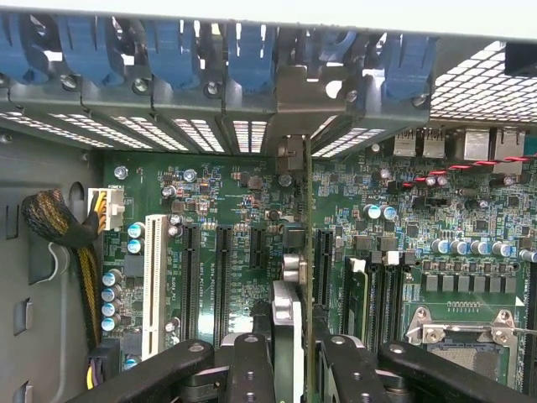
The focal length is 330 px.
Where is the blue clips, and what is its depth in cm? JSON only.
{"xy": [252, 50], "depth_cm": 8.3}
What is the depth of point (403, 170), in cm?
21.1
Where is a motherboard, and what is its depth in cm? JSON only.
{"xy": [419, 218], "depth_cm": 21.3}
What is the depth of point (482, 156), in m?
0.186
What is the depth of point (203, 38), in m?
0.090
